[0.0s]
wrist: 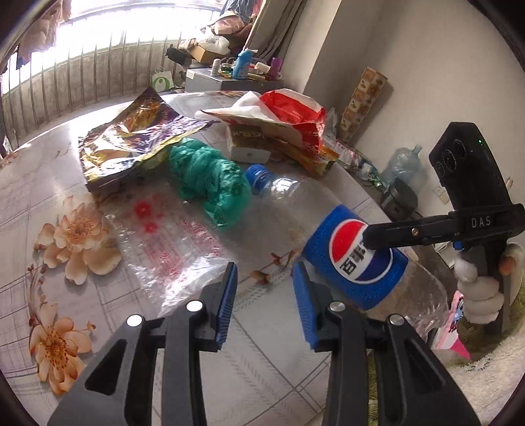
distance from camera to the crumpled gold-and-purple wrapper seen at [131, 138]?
9.0 inches.
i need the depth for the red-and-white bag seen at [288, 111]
13.3 inches.
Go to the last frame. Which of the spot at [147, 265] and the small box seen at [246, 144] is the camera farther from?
The small box seen at [246, 144].
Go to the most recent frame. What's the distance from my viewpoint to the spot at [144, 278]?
5.9 inches.
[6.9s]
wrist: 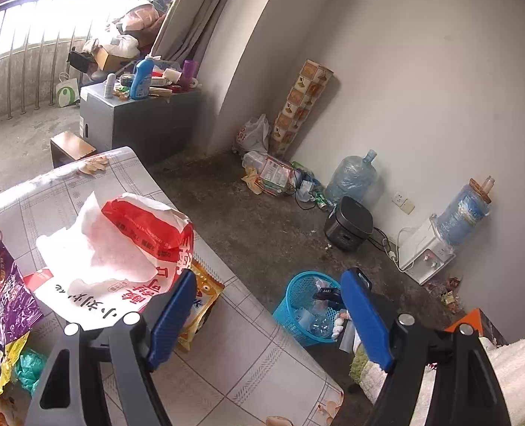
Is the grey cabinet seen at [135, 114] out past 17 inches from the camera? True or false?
True.
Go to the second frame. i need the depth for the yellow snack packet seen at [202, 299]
10.2 inches.
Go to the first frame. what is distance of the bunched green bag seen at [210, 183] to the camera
7.2 inches.
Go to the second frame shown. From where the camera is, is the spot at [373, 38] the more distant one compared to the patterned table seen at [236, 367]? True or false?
True.
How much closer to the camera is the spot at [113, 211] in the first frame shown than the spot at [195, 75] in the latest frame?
40.0 inches.
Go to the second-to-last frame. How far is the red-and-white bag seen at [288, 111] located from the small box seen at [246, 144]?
5.6 inches.
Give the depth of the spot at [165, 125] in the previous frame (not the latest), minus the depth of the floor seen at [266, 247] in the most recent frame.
-31.1 inches.
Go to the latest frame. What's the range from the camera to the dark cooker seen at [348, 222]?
44.4 inches.
